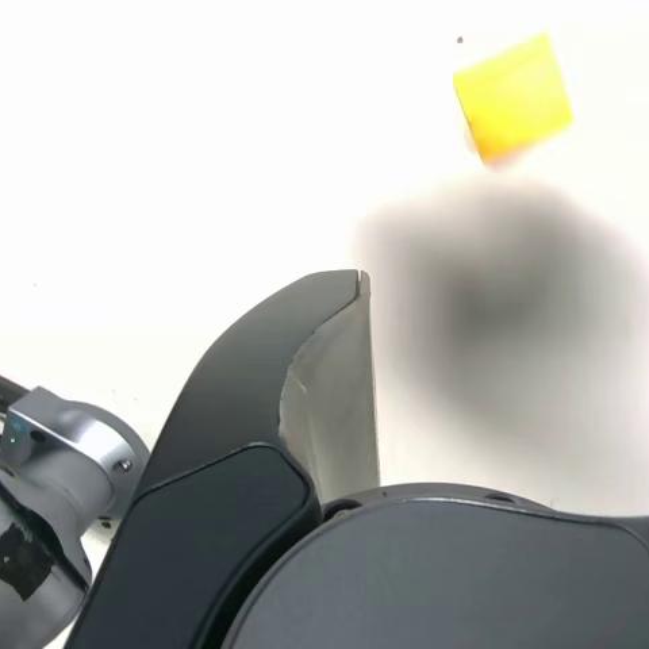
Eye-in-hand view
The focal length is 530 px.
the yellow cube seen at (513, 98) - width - 44 millimeters
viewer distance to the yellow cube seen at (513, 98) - 235 millimeters
